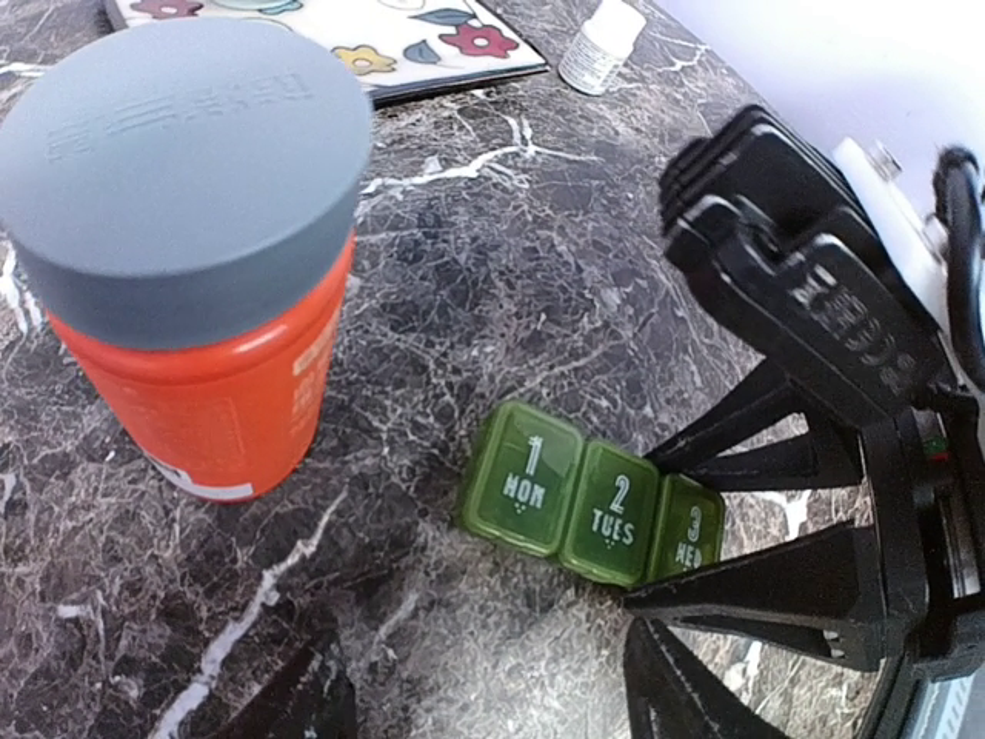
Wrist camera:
If the two objects were actually the same size, which would look bigger in the image, the floral tile at (408, 46) or the orange bottle at (182, 162)?
Options: the floral tile | the orange bottle
the orange bottle
A laser rangefinder at the camera fires one pulse that strikes both the orange bottle at (182, 162) and the floral tile at (408, 46). Does the reflection off the orange bottle at (182, 162) come back later?
Options: yes | no
no
